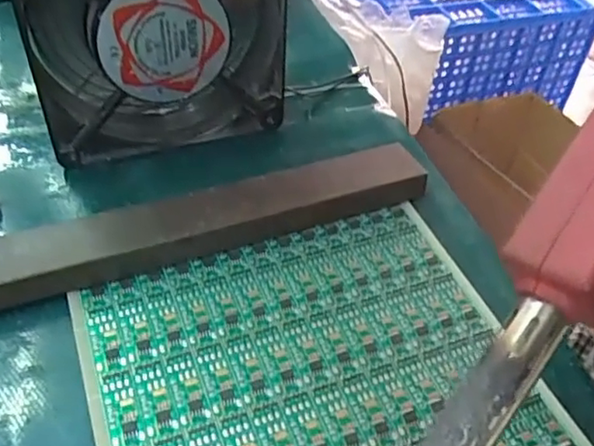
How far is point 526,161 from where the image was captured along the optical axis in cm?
124.1

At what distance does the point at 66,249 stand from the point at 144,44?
0.099m

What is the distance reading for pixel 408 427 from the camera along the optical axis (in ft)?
0.736

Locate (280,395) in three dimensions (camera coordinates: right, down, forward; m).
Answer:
(-0.006, 0.065, 0.233)

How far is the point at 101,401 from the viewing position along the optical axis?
0.228m

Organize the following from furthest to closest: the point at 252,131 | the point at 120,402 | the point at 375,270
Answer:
the point at 252,131, the point at 375,270, the point at 120,402

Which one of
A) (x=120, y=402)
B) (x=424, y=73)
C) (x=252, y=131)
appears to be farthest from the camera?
(x=424, y=73)

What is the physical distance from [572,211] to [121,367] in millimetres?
170

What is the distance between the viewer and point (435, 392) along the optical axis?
0.772 feet

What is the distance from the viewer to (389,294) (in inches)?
10.59

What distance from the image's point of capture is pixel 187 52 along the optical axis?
295 mm

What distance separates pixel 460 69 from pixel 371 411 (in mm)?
1041

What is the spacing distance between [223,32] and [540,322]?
204 millimetres

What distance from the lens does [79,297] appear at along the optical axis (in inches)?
10.22

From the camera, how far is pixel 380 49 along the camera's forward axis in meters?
0.762

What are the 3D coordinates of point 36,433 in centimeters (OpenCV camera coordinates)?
(-9.2, 7.4, 21.9)

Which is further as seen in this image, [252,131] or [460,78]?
[460,78]

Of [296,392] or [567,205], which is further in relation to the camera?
[296,392]

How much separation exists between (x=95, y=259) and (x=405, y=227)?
14.3cm

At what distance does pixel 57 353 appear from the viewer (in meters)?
0.241

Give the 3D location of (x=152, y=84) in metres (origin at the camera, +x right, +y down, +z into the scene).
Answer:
(-0.069, -0.066, 0.300)

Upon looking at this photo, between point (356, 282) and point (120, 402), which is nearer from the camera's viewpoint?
point (120, 402)

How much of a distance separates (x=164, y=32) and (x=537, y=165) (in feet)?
3.636
